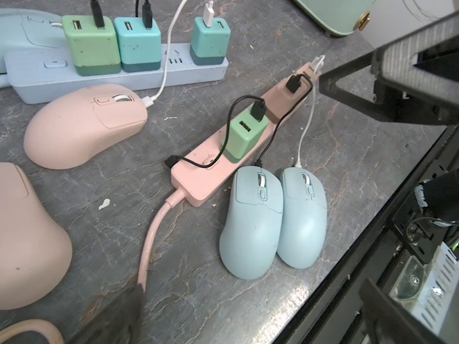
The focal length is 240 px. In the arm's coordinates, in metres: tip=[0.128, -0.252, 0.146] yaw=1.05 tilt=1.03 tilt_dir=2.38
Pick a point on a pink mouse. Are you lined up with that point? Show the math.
Pink mouse: at (96, 116)
Going straight down, the gripper lands at: (192, 302)
Error right in the image ≈ -0.111 m
Error up in the image ≈ 0.141 m
Image right, in the arm's axes = (cos(yaw), sin(yaw)) = (cos(1.05), sin(1.05)) = (0.498, 0.867)
Image up, in the arm's axes = (-sin(yaw), cos(yaw)) = (-0.867, 0.498)
Move = error right × image right + error up × image up = -0.111 × (0.498, 0.867) + 0.141 × (-0.867, 0.498) = (-0.178, -0.026) m
Target = tip + move = (0.128, -0.252) + (-0.178, -0.026) = (-0.050, -0.278) m
Distance to move = √((-0.178)² + (-0.026)²) = 0.180 m
Lined up (within 0.02 m)? 0.180 ≥ 0.02, so no
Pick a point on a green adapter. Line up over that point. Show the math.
Green adapter: at (94, 45)
Going straight down, the gripper lands at: (192, 302)
Error right in the image ≈ -0.123 m
Error up in the image ≈ 0.195 m
Image right, in the arm's axes = (cos(yaw), sin(yaw)) = (cos(1.05), sin(1.05)) = (0.498, 0.867)
Image up, in the arm's axes = (-sin(yaw), cos(yaw)) = (-0.867, 0.498)
Move = error right × image right + error up × image up = -0.123 × (0.498, 0.867) + 0.195 × (-0.867, 0.498) = (-0.230, -0.010) m
Target = tip + move = (0.128, -0.252) + (-0.230, -0.010) = (-0.102, -0.262) m
Distance to move = √((-0.230)² + (-0.010)²) = 0.230 m
Lined up before the move (within 0.02 m)? 0.230 ≥ 0.02, so no
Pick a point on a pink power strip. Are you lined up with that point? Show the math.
Pink power strip: at (196, 181)
Going straight down, the gripper lands at: (192, 302)
Error right in the image ≈ -0.012 m
Error up in the image ≈ 0.097 m
Image right, in the arm's axes = (cos(yaw), sin(yaw)) = (cos(1.05), sin(1.05)) = (0.498, 0.867)
Image up, in the arm's axes = (-sin(yaw), cos(yaw)) = (-0.867, 0.498)
Move = error right × image right + error up × image up = -0.012 × (0.498, 0.867) + 0.097 × (-0.867, 0.498) = (-0.090, 0.038) m
Target = tip + move = (0.128, -0.252) + (-0.090, 0.038) = (0.038, -0.214) m
Distance to move = √((-0.090)² + 0.038²) = 0.098 m
Lined up (within 0.02 m)? 0.098 ≥ 0.02, so no
